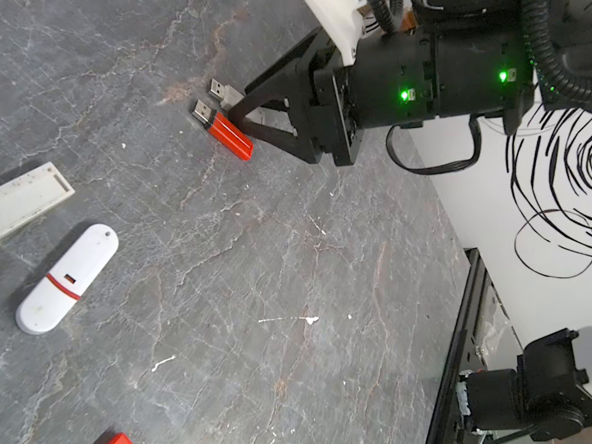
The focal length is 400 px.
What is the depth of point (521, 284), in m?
0.723
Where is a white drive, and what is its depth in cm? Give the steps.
Pixel: (64, 285)
Endpoints: (24, 330), (113, 230)
Size in the image = sqrt((113 - 24)^2 + (330 - 230)^2) = 134 px
Physical size: about 6.1 cm
Depth = focal length * physical size / size in the image = 400 * 6.1 / 134 = 18.2 cm
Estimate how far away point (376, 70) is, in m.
0.257
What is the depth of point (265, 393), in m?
0.269
